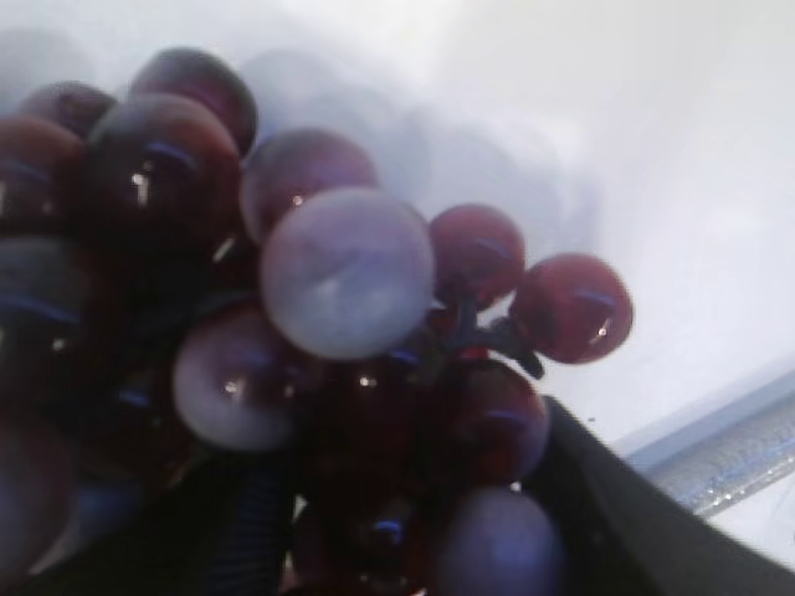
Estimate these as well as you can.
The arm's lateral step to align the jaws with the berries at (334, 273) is 0.01 metres left.
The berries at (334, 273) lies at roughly 0.07 metres from the camera.
